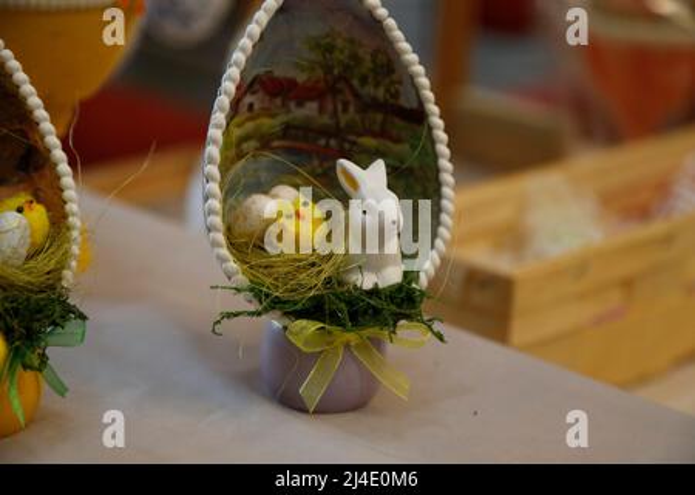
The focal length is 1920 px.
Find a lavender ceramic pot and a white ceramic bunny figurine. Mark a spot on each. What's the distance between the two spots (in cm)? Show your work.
Lavender ceramic pot: at (298, 368), depth ≈ 69.3 cm
White ceramic bunny figurine: at (371, 226), depth ≈ 67.4 cm
Gap across the image ≈ 5.7 cm
Depth gap = 69.3 − 67.4 = 1.9 cm
Total distance = √(gap across the image² + depth gap²) = √(5.7² + 1.9²) = 6.0 cm
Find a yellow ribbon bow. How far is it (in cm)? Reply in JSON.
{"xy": [359, 347], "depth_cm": 68.7}
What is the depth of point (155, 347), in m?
0.754
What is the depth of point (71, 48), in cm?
77.1
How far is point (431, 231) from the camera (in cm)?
71.1
